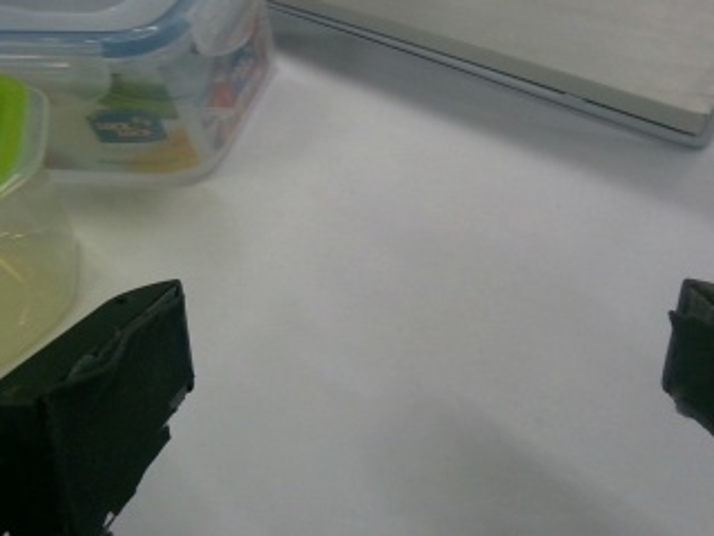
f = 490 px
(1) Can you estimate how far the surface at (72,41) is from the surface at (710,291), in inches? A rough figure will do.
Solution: About 8 in.
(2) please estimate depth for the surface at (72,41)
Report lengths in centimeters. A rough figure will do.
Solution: About 17 cm.
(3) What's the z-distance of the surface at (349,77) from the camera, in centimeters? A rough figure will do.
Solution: About 27 cm.
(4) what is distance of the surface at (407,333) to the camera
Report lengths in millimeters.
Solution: About 159 mm.
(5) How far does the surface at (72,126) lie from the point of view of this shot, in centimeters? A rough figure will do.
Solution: About 20 cm.
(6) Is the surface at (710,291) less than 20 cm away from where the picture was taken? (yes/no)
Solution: Yes.
